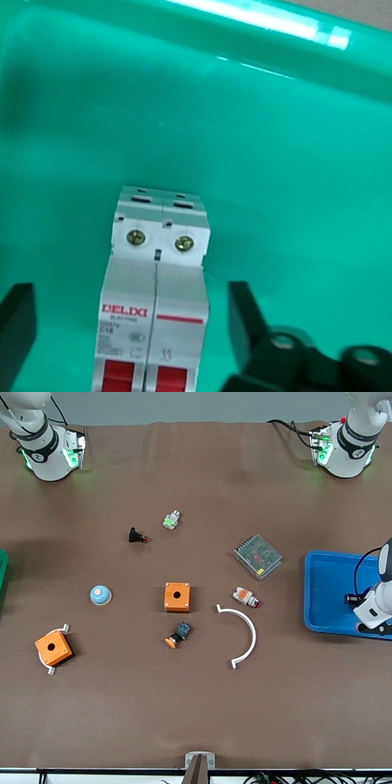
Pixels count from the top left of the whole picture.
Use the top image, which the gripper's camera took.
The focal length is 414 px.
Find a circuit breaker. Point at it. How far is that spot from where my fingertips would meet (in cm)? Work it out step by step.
Where the fingertips would meet: pixel (130, 296), depth ≈ 16.4 cm
Circuit breaker: pixel (155, 306), depth ≈ 13.3 cm
Forward = object depth − fingertip depth = 13.3 − 16.4 = -3.1 cm
Right of the fingertips ≈ 1.0 cm
Down from the fingertips ≈ -0.8 cm
Distance = √(forward² + right² + down²) = √((-3.1)² + 1.0² + (-0.8)²) = 3.4 cm
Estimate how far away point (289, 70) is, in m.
0.17
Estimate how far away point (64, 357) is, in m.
0.21
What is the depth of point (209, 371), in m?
0.21
